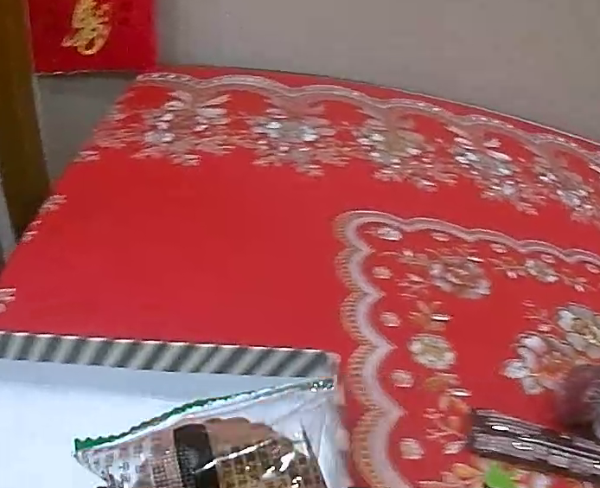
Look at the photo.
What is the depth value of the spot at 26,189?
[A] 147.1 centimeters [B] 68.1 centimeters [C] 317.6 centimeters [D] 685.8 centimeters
[B]
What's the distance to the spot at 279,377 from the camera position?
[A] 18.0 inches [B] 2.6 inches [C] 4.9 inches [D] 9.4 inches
[D]
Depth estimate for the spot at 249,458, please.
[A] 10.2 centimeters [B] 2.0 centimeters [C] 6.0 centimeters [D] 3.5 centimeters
[A]
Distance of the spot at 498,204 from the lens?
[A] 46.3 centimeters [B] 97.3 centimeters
[A]
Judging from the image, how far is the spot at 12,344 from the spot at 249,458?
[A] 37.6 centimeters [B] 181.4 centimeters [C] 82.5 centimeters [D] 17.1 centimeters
[D]
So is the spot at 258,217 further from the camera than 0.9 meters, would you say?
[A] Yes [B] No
[B]
